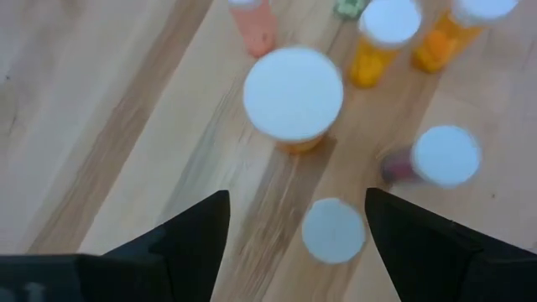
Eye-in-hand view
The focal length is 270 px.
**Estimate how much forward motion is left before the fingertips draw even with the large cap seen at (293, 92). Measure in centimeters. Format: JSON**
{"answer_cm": 2.9}

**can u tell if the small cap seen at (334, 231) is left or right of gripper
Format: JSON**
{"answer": "right"}

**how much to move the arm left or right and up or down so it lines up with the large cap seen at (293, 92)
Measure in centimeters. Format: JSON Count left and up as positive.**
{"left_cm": 0.0, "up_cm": 3.9}

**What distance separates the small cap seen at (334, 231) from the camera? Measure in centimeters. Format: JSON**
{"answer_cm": 11.7}

